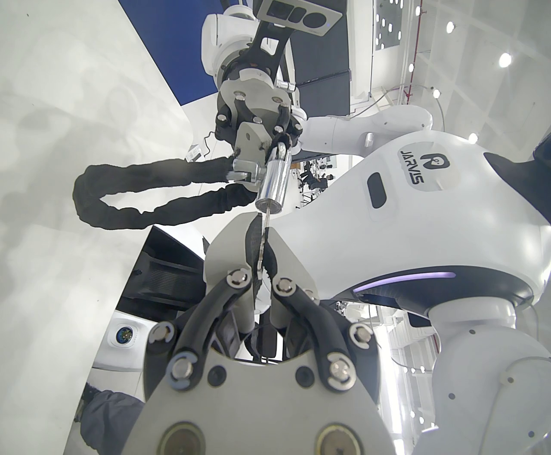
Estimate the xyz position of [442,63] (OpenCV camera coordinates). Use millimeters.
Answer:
(3874, -3614, 4030)

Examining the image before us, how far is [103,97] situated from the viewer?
0.337 m

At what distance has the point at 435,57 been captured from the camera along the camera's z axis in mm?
4149

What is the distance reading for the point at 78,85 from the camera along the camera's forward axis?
0.296 m

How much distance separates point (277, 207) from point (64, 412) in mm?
373

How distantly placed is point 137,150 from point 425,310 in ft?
1.846

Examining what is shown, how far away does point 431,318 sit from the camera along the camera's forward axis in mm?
268

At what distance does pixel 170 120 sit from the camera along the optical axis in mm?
502

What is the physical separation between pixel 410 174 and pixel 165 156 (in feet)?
1.589

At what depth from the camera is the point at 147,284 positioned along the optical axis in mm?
762

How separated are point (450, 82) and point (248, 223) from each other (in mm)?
6269

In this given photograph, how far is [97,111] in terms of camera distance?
324 millimetres

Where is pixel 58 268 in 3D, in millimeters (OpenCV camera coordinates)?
(-268, 49, 254)

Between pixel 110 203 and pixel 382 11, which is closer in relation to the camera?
pixel 110 203

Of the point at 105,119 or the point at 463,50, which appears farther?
the point at 463,50

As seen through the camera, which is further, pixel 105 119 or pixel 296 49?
pixel 296 49

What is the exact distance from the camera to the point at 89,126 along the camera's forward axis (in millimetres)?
312

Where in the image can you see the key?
[265,224]
